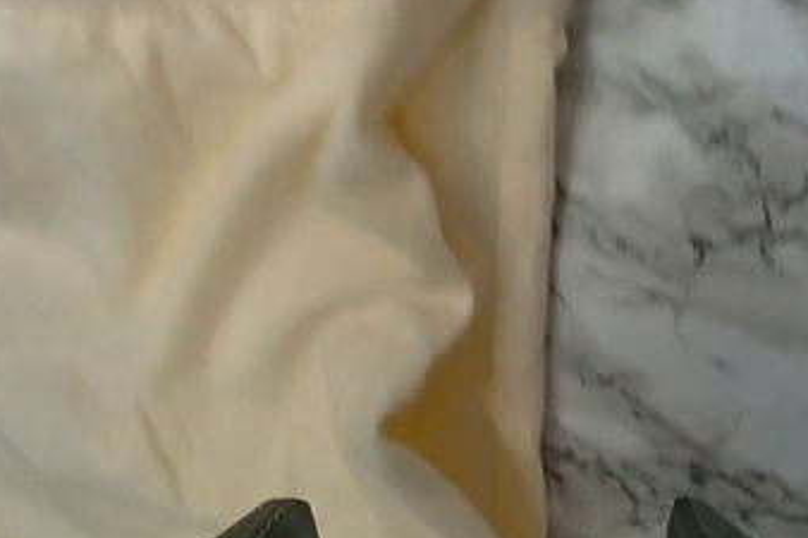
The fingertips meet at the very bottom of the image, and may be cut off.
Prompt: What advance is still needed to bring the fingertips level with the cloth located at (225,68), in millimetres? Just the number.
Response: 87

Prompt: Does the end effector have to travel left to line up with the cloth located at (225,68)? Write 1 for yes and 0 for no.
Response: 1

